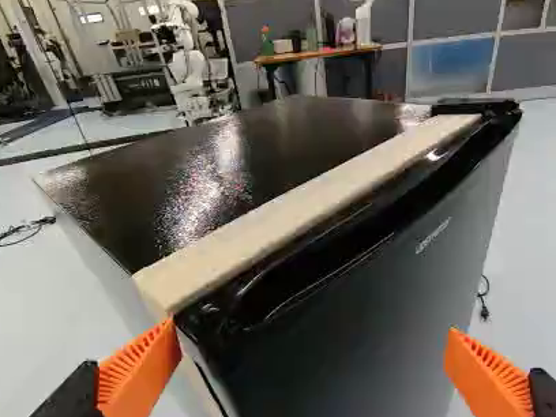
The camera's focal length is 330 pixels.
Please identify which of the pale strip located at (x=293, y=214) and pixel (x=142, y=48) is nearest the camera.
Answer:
The pale strip located at (x=293, y=214).
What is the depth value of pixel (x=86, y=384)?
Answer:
About 12.0 centimeters.
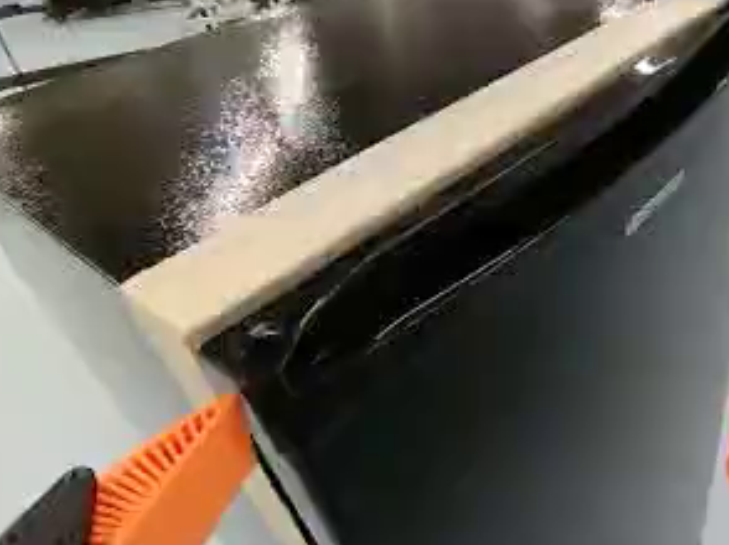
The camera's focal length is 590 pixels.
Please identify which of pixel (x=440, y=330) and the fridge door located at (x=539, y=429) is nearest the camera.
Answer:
Pixel (x=440, y=330).
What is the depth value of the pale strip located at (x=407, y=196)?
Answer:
About 23.9 centimeters.
